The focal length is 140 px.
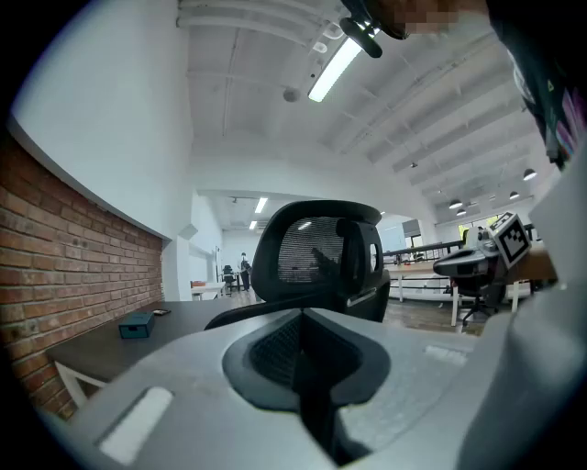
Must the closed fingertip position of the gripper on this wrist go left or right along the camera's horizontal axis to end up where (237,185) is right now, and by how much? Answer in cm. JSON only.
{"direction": "left", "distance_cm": 84.7}

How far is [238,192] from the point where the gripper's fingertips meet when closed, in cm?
203.2

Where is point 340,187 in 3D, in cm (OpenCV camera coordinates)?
(79.5, -91.3, 237.4)

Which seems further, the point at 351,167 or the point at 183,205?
the point at 351,167

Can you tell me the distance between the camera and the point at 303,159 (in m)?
2.224

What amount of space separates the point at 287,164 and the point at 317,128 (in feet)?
2.929

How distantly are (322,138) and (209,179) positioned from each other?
6.911 ft

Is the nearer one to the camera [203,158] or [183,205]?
[183,205]

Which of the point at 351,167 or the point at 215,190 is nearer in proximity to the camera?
the point at 215,190

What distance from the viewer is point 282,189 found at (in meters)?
2.007

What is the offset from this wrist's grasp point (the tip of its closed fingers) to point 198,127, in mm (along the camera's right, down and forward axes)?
(-1462, -1687, 1338)

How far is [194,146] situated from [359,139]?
8.964 ft

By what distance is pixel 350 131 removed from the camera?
201.7 centimetres

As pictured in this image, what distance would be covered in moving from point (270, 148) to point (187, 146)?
126.4cm

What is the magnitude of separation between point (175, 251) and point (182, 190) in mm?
758

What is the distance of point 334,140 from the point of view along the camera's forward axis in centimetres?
234.3

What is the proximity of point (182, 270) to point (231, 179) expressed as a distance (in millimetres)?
1358

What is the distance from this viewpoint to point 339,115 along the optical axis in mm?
1753

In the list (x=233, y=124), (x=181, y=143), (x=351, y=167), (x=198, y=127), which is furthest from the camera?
(x=351, y=167)

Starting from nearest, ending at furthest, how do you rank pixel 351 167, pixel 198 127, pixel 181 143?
1. pixel 181 143
2. pixel 198 127
3. pixel 351 167

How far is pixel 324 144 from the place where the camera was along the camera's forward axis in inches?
96.53

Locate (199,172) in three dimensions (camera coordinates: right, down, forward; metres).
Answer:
(-1.361, -0.915, 1.583)

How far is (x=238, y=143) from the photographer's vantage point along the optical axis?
1858mm

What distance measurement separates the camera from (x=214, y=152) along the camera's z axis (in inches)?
66.61

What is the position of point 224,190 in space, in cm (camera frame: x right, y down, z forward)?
(-100.0, -64.8, 171.0)

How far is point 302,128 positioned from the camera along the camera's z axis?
2006 mm
